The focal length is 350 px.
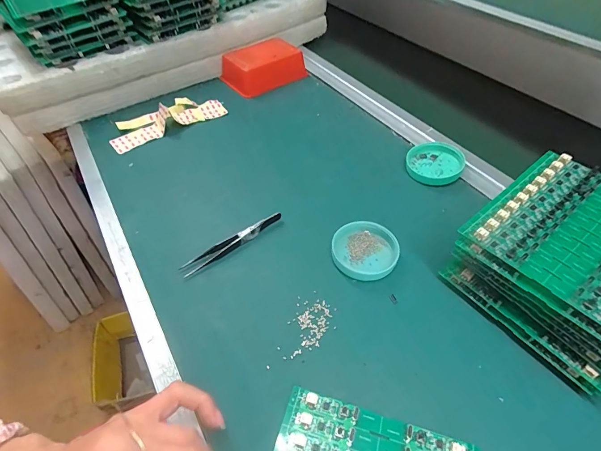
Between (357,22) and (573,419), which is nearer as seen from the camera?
(573,419)

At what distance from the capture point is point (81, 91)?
1.646ft

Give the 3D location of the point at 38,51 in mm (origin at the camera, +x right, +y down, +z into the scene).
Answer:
(-349, -231, 470)

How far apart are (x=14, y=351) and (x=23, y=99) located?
1.028 metres

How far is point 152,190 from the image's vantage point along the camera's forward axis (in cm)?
43.1

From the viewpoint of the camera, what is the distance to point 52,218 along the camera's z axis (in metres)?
0.905

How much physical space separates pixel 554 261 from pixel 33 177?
3.212 feet

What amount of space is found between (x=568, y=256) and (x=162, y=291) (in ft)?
1.107

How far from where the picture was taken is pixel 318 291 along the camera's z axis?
1.079ft

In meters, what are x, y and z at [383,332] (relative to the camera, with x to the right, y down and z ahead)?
(0.072, 0.091, 0.303)

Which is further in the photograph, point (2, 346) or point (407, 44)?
point (2, 346)

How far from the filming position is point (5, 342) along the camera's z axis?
1141mm

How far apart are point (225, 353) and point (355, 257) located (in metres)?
0.150

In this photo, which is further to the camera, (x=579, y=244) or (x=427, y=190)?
(x=427, y=190)

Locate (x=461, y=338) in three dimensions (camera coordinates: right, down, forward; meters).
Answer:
(0.136, 0.095, 0.297)

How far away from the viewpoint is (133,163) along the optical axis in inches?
18.34

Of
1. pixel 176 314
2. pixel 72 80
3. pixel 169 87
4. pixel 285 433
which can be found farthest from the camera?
pixel 169 87

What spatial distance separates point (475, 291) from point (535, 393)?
0.085 meters

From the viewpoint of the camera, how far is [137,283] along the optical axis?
33.8 cm

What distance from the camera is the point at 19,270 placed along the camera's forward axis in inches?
35.57

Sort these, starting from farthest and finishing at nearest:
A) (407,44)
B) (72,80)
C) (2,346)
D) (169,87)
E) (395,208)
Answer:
(2,346) > (407,44) > (169,87) > (72,80) > (395,208)

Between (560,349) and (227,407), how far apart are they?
25.5 cm

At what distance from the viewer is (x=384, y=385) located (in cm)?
27.9
